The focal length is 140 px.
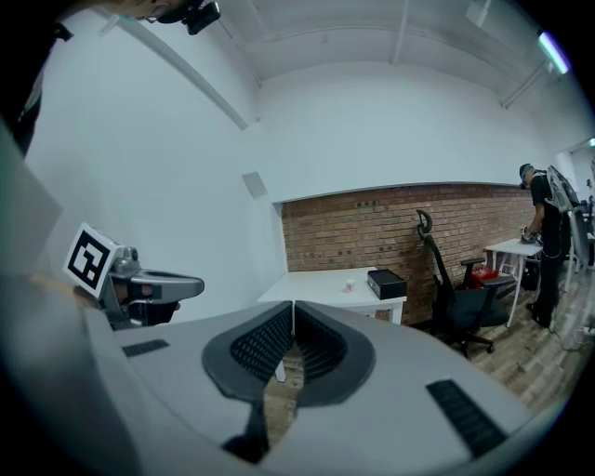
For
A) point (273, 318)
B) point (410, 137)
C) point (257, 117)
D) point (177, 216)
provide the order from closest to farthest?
point (273, 318) → point (177, 216) → point (410, 137) → point (257, 117)

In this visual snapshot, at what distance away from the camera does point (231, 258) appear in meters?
0.860

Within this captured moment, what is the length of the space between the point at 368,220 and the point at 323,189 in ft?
1.574

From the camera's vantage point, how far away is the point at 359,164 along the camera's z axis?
1.021m

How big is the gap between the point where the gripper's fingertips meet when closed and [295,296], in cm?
74.9

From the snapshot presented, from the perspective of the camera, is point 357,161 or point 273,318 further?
point 357,161

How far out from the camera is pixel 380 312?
1.119 m

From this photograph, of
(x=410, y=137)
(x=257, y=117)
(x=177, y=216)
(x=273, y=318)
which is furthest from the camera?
(x=257, y=117)

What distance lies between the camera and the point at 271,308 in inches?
3.63

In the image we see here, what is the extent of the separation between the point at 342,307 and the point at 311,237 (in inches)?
28.65

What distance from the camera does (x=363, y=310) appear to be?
0.622 m

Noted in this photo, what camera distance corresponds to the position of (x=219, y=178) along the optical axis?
0.824 m

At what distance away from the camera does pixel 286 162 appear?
3.812 ft

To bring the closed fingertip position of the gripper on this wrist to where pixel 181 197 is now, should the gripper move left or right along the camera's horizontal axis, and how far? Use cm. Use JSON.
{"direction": "left", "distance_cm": 56.0}

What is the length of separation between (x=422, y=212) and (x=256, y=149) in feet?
4.856

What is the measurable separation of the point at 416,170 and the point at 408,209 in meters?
0.344

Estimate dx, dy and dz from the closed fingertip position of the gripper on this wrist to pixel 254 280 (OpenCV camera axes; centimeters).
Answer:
(-33.6, 30.6, 95.3)

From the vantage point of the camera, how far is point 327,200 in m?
1.236

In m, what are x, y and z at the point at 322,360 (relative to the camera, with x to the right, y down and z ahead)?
(0.015, 0.074, 0.066)

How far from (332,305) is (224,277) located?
642 mm

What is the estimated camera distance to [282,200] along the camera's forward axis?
1182mm

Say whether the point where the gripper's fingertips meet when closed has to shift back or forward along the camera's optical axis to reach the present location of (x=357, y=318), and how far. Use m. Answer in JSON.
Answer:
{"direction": "back", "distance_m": 0.035}

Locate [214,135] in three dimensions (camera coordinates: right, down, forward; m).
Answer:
(-0.566, -0.679, 0.755)

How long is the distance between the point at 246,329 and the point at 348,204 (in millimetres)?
1268

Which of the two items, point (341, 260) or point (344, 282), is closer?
point (344, 282)

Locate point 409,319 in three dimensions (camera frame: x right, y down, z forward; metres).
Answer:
(1.108, 0.836, 1.049)
